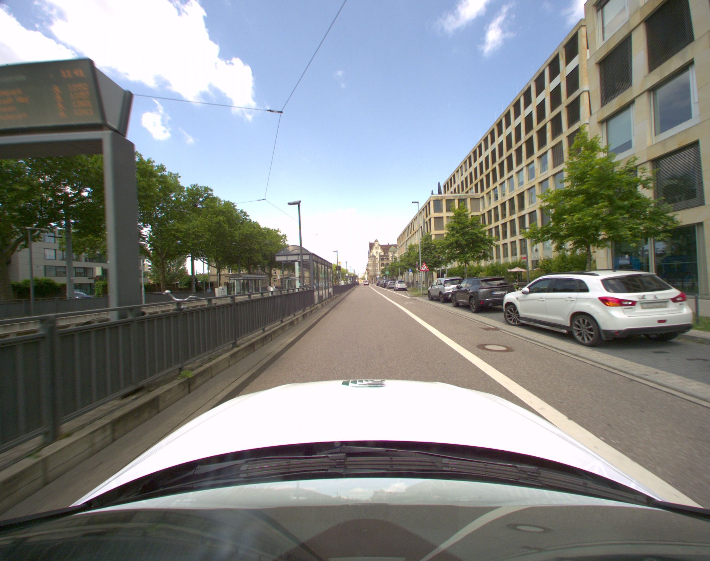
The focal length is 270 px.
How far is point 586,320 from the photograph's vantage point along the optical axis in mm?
5738

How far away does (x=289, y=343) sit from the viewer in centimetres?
637

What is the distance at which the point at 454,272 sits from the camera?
44.8 meters

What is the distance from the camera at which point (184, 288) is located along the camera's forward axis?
52912 millimetres

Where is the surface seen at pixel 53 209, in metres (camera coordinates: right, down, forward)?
(-24.17, -5.38, 20.96)

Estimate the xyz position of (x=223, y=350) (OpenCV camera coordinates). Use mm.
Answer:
(-2390, 1235, 4652)

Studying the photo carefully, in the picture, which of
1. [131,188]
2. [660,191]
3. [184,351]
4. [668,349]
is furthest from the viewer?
[660,191]

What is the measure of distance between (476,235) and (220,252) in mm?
50476

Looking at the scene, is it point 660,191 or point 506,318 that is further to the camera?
point 660,191

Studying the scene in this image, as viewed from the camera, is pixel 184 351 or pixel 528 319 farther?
pixel 528 319

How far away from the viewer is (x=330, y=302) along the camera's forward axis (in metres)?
17.5

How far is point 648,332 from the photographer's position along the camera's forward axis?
6003 millimetres

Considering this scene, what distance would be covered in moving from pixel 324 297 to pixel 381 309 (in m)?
4.16

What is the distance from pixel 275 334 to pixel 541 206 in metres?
11.2

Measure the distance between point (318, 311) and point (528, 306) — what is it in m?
8.53

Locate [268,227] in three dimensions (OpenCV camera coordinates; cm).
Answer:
(-2189, -1212, 6351)

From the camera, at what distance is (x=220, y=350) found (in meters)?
4.58

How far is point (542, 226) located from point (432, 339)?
831 centimetres

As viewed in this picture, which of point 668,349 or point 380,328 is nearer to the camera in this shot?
point 668,349

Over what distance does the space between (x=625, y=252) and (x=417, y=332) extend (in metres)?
26.1

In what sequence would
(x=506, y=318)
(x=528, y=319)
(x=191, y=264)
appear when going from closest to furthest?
(x=528, y=319) < (x=506, y=318) < (x=191, y=264)

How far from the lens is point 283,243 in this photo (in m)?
78.0

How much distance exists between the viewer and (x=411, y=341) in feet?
21.5
